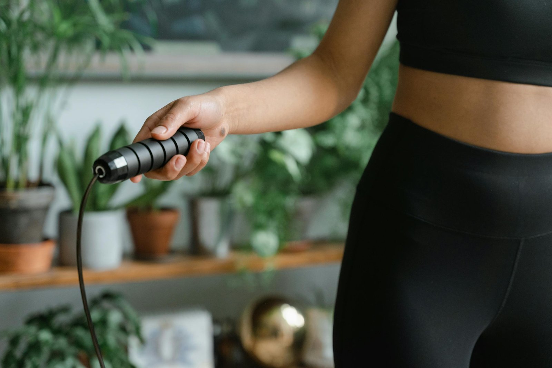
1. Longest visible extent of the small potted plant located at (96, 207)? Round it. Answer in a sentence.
Measured end to end, the small potted plant located at (96, 207) is approximately 0.3 m.
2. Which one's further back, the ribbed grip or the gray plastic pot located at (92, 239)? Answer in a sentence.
Depth comparison of the ribbed grip and the gray plastic pot located at (92, 239): the farther is the gray plastic pot.
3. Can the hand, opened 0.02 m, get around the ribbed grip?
Nope.
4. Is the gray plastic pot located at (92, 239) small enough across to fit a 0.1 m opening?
Nope.
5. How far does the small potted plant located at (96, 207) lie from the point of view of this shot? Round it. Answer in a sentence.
Measured from the camera, the small potted plant located at (96, 207) is 1.7 m away.
